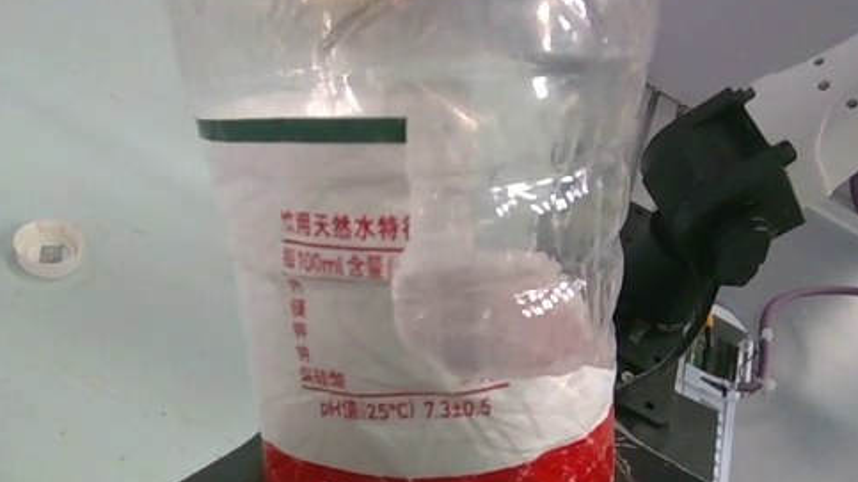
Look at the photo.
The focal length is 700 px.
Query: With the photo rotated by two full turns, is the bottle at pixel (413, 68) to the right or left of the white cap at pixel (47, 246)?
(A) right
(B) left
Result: (A)
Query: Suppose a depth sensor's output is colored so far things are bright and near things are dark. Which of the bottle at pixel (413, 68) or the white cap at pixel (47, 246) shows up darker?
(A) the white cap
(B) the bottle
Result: (B)
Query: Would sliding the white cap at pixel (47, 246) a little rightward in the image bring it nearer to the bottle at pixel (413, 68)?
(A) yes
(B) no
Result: (A)
